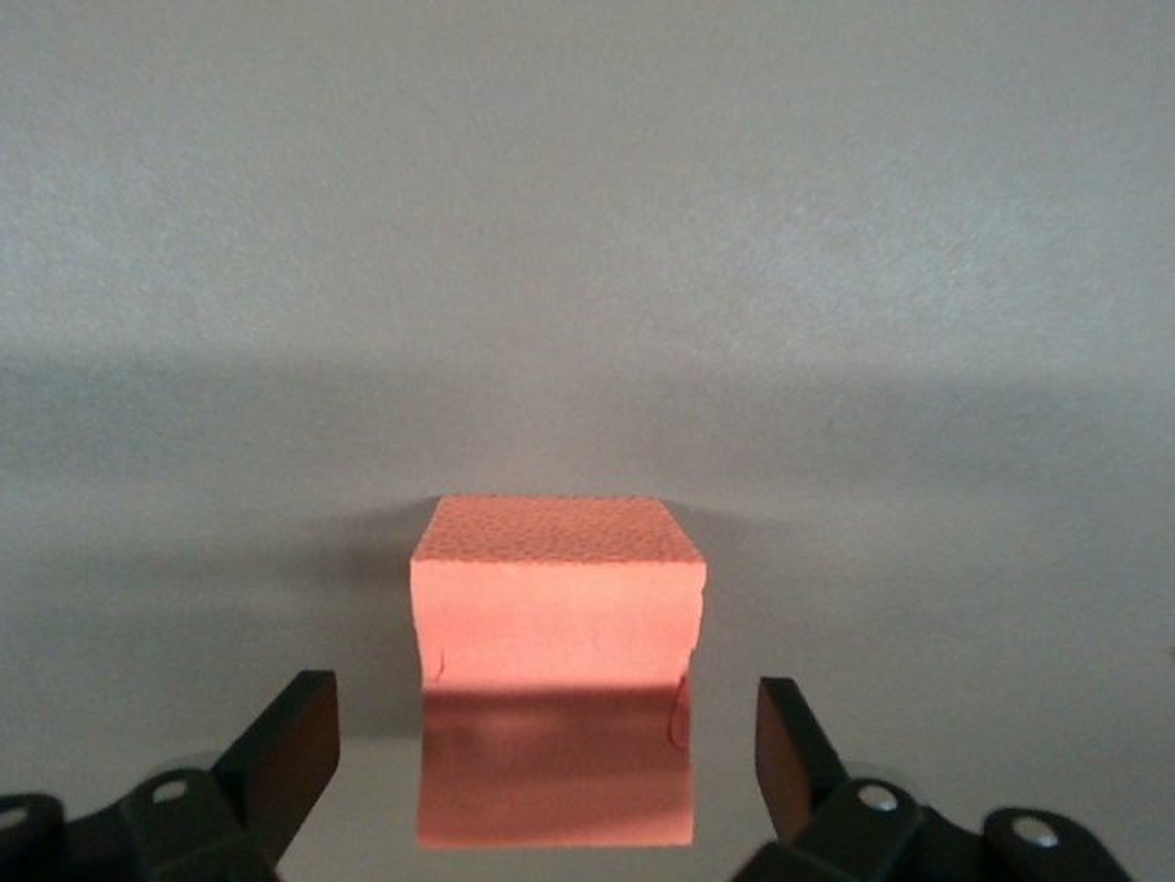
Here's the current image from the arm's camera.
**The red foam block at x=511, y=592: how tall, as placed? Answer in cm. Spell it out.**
Six centimetres

